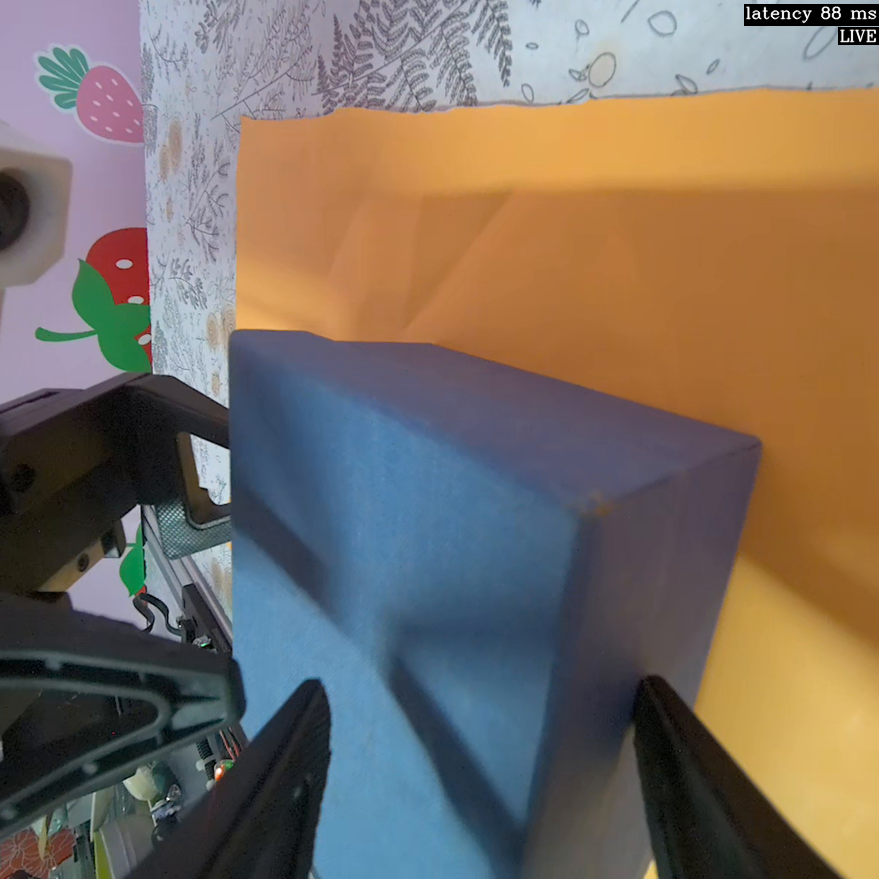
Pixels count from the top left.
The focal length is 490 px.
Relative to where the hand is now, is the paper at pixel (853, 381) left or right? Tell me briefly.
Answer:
I'm going with right.
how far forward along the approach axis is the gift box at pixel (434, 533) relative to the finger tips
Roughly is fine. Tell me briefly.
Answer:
8 mm along the approach axis.
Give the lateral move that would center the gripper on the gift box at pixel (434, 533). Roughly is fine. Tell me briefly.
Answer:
My estimate is 7 mm left.
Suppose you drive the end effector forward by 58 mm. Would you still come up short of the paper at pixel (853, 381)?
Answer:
No.
